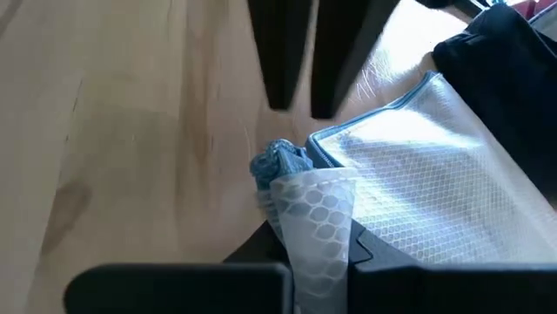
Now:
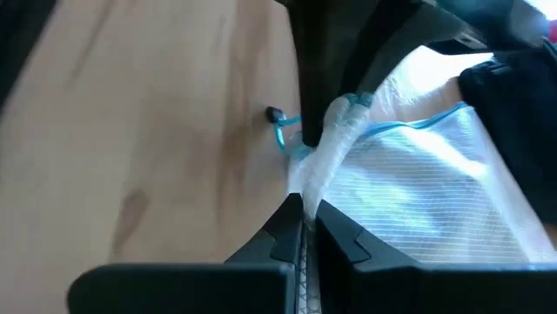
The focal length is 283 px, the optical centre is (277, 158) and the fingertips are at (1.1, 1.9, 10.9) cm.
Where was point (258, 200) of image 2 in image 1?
[227, 187]
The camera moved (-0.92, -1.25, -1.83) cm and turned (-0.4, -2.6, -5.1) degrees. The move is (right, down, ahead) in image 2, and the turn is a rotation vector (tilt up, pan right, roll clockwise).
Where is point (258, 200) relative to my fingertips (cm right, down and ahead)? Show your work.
Match in image 1: (227, 187)
Lens distortion: small
Without the rotation = (227, 187) rotated by (0.4, 2.6, 5.1) degrees = (238, 181)
Shift in x = 238 - 258 = -20 px
Pixels from centre = 238 - 277 = -39 px
Depth = (focal length × move right - pixels from centre × move ahead) / shift = (283 × (-0.92) - (-39) × (-1.83)) / (-20) = (-260.36 - 71.37) / (-20) = -331.73 / (-20) = 16.6 cm
Right of the camera = (x - centre x) × depth / focal length = (258 - 277) × 16.6 / 283 = -1.1 cm
Down from the camera = (y - centre y) × depth / focal length = (200 - 158) × 16.6 / 283 = 2.5 cm
Offset = (right, down, depth) - fingertips = (-1.1, 2.5, 16.6) - (1.1, 1.9, 10.9) = (-2.2, 0.6, 5.7) cm
Would the fingertips close on that exact spot? no
